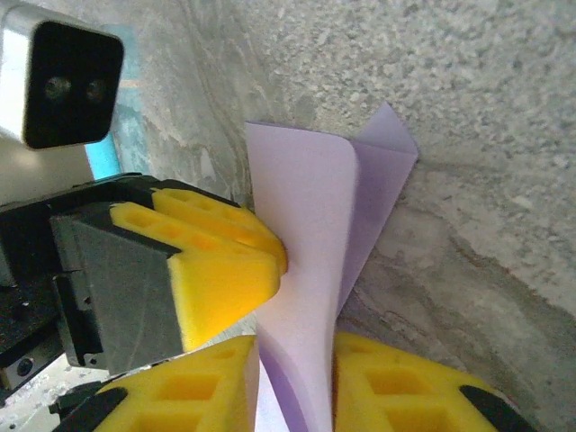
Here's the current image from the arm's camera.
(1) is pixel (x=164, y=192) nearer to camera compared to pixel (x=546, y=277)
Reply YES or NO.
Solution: NO.
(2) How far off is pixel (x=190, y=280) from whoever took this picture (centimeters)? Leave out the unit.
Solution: 10.9
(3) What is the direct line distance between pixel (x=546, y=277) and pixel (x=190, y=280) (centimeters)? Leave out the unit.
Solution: 9.0
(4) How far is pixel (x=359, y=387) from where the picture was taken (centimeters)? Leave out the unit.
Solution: 6.3
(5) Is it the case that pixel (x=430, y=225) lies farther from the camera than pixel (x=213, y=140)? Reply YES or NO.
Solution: NO.
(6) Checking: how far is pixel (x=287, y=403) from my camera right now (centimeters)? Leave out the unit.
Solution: 16.1
